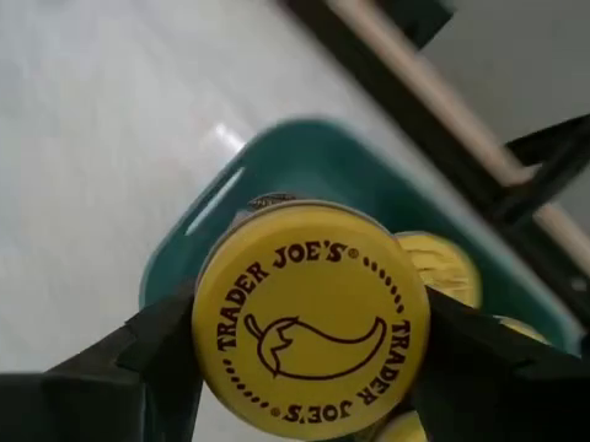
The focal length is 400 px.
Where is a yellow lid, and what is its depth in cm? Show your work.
Location: (310, 318)
Opposite edges: (196, 300), (426, 342)
Span in pixels = sqrt((426 - 196)**2 + (342 - 300)**2) = 234 px
Actual span ~ 4.7 cm
Depth = focal length * actual span / span in pixels = 400 * 4.7 / 234 = 8.0 cm
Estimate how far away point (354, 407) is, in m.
0.08
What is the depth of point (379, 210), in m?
0.24
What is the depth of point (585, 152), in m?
0.23
